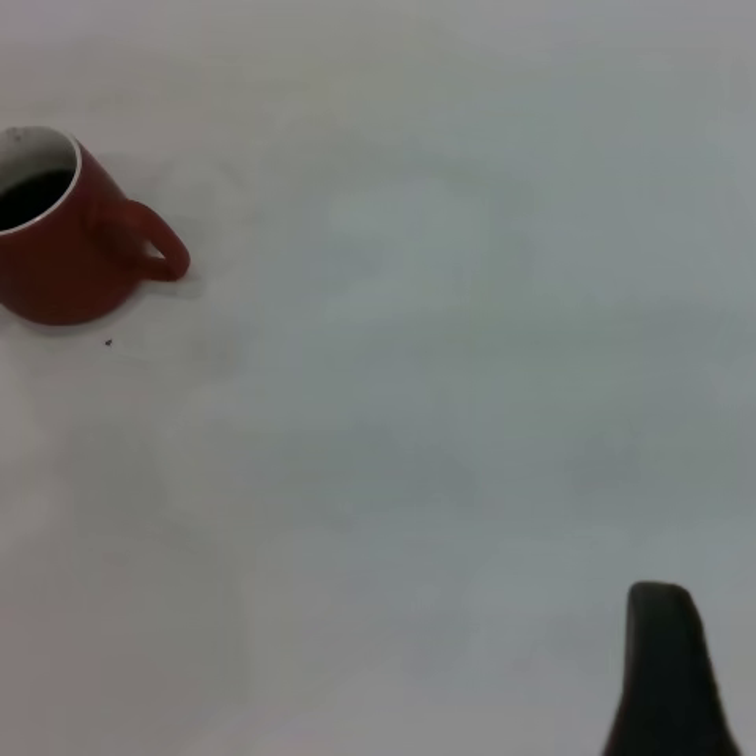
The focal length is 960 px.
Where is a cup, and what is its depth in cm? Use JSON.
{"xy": [63, 243], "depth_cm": 51.0}
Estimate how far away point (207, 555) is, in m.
0.499
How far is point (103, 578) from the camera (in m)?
0.496
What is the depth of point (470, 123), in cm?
63.6
